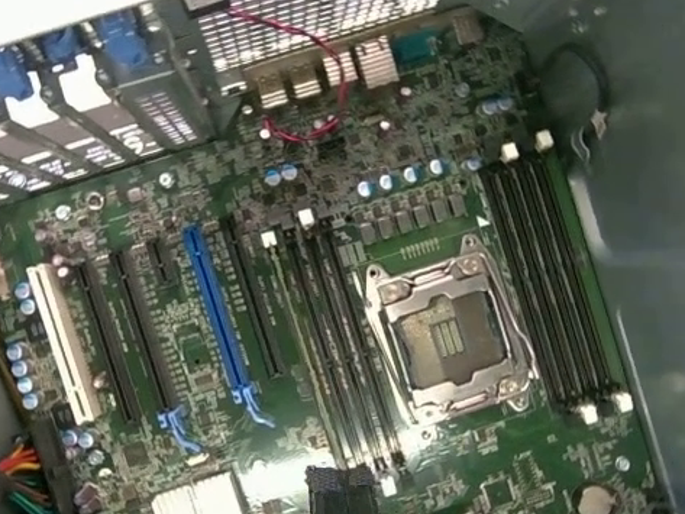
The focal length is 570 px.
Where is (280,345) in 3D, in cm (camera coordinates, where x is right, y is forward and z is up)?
(-3.5, 31.4, -4.9)

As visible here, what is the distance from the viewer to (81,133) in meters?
0.238

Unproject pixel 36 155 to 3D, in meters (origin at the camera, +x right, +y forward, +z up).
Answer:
(-0.135, 0.246, 0.045)

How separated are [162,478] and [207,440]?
3.3 centimetres

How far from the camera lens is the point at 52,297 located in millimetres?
290

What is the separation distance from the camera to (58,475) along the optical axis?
0.939 feet

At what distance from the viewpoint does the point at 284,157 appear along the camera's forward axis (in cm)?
31.7

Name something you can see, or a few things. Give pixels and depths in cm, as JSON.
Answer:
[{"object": "motherboard", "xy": [286, 210], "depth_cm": 31.6}]

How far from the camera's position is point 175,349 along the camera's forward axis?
309 mm

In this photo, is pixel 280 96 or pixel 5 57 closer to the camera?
pixel 5 57

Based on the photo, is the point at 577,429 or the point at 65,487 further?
the point at 577,429

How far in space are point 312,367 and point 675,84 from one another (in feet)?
0.696

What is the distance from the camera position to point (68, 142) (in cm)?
24.3

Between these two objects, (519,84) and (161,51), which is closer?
(161,51)

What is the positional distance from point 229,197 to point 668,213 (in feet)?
0.706

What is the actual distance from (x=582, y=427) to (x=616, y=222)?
0.118 m

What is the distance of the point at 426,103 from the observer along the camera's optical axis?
12.82 inches

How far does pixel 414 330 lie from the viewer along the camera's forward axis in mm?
318
